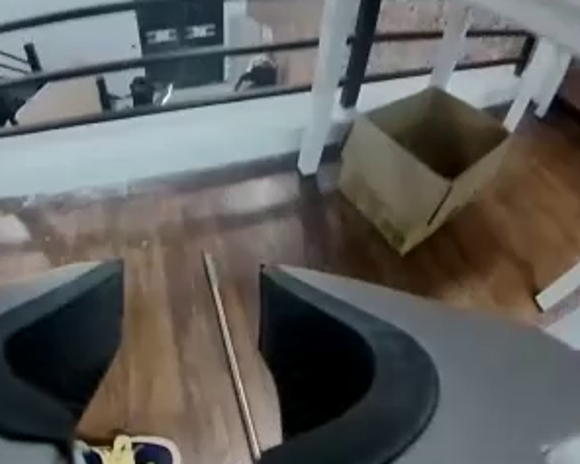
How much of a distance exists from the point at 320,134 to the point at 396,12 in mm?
2300

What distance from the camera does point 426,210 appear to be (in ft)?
2.354

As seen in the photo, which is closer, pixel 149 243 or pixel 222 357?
pixel 222 357

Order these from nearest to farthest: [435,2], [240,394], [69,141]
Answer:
1. [240,394]
2. [69,141]
3. [435,2]

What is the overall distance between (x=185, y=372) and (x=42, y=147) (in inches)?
31.54

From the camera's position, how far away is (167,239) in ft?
2.557

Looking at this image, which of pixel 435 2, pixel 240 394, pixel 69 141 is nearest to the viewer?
pixel 240 394

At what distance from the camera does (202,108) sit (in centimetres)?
97.5

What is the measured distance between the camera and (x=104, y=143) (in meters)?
0.786

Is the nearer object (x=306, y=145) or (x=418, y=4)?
(x=306, y=145)

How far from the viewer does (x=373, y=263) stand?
866 millimetres

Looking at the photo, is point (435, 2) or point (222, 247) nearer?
point (222, 247)

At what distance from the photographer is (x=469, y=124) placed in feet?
3.002

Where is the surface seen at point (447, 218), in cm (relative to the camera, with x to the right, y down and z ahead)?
(48.4, -1.9, 94.0)

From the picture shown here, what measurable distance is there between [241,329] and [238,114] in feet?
2.307

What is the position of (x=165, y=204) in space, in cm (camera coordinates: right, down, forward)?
(-36.5, -6.8, 83.9)

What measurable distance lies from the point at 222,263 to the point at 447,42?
960mm

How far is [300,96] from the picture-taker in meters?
1.125

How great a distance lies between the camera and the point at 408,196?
2.429ft

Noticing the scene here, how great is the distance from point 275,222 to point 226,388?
0.452 meters

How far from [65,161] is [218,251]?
1.793 ft

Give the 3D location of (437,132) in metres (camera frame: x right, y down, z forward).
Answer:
(0.536, -0.313, 1.020)

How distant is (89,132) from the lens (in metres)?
0.796
